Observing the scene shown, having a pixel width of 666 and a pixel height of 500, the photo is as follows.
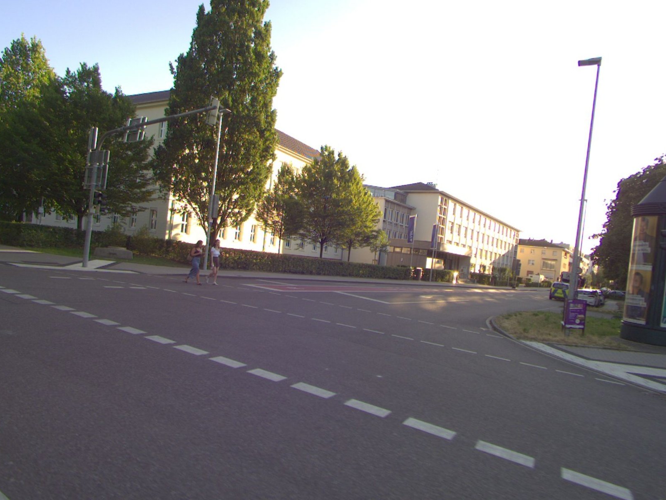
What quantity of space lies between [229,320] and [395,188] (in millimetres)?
68365

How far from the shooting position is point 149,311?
840 centimetres

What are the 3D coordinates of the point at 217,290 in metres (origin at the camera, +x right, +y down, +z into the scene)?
(-4.00, 1.35, 14.06)

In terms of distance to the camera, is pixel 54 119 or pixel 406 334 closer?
pixel 406 334

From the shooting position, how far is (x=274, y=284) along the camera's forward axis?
2038cm

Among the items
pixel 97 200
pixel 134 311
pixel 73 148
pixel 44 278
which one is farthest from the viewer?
pixel 73 148

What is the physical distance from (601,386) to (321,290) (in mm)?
13092

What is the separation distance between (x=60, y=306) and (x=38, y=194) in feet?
66.9

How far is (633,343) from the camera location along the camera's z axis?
1344 cm

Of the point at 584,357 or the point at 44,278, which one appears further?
the point at 44,278

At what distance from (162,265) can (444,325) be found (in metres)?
15.3

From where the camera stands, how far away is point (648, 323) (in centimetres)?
1327

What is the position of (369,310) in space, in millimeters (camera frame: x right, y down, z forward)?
(1291, 2042, 14459)

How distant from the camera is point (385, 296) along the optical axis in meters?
20.9

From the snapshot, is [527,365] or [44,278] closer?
[527,365]

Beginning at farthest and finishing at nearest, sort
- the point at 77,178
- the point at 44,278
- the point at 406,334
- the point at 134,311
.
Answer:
the point at 77,178
the point at 44,278
the point at 406,334
the point at 134,311

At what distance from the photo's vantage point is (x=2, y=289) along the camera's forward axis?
8.88 m

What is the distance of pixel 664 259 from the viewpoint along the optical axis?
43.4ft

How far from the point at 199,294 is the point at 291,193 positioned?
23353 millimetres

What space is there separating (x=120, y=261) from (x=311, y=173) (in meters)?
21.3

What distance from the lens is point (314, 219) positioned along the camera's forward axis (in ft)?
123

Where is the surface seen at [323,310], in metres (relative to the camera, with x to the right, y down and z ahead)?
(-0.30, 1.80, 12.63)

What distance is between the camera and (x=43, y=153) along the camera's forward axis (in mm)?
22419
